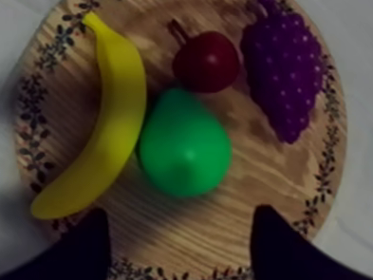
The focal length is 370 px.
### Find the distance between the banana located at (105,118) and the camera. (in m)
It's roughly 0.240 m from the lens.

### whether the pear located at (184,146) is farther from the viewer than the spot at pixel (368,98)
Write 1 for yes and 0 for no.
0

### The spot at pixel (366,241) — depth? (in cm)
The spot at pixel (366,241) sits about 37.8 cm away.

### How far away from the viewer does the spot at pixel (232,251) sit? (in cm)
Looks like 30.4 cm.

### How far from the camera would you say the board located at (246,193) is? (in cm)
Depth: 31.4 cm.

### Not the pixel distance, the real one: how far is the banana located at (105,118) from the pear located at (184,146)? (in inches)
2.2 in

